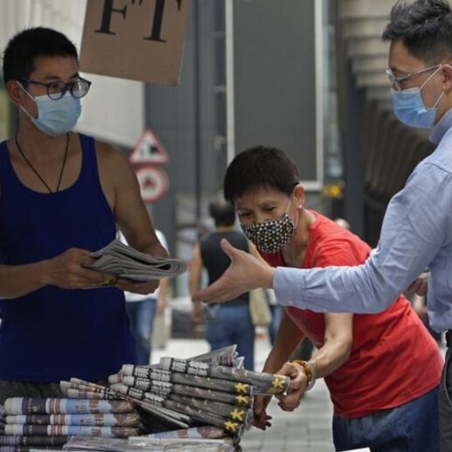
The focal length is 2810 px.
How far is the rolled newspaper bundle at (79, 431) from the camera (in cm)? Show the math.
Endpoints: (2, 430), (139, 431)
Actual size ~ 34.4 cm
Apparent size = sqrt((139 - 2)**2 + (431 - 430)**2) = 137 px
Distance = focal length * actual size / apparent size = 2810 * 34.4 / 137 = 705.6 cm
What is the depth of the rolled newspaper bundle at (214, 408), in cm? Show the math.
Endpoints: (168, 396), (250, 416)
Actual size ~ 21.2 cm
Apparent size = sqrt((250 - 168)**2 + (416 - 396)**2) = 84 px
Distance = focal length * actual size / apparent size = 2810 * 21.2 / 84 = 709.2 cm
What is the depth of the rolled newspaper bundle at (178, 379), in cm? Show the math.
Endpoints: (122, 368), (252, 390)
Actual size ~ 33.4 cm
Apparent size = sqrt((252 - 122)**2 + (390 - 368)**2) = 132 px
Distance = focal length * actual size / apparent size = 2810 * 33.4 / 132 = 711.0 cm
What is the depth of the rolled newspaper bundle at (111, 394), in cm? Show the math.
Endpoints: (61, 384), (188, 419)
Actual size ~ 33.7 cm
Apparent size = sqrt((188 - 61)**2 + (419 - 384)**2) = 132 px
Distance = focal length * actual size / apparent size = 2810 * 33.7 / 132 = 717.4 cm
